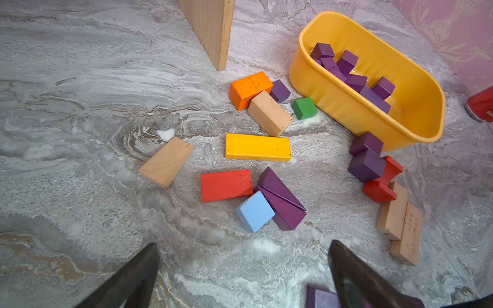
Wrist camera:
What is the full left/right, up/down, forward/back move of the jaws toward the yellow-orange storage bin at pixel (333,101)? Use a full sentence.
The gripper-frame move from the fingertips to the yellow-orange storage bin at pixel (333,101) is 13.7 cm right, 3.1 cm up and 20.9 cm forward.
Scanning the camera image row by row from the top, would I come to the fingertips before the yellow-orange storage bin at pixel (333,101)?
No.
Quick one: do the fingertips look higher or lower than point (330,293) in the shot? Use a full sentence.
In the shot, the fingertips appear higher than point (330,293).
